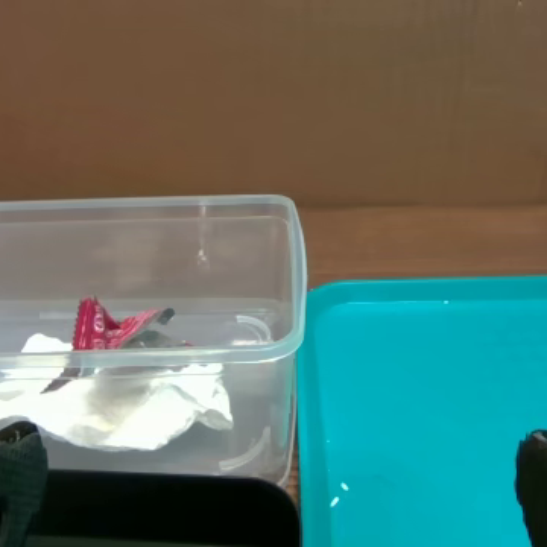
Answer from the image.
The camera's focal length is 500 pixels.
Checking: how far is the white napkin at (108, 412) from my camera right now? 27.3 cm.
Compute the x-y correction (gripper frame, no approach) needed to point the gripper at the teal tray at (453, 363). 12.3 cm to the right, 14.3 cm down.
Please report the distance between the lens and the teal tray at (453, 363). 35.8 cm.
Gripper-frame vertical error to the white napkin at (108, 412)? 11.7 cm down.
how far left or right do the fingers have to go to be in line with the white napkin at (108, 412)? 9.8 cm to the left.
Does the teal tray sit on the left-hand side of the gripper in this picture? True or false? False.
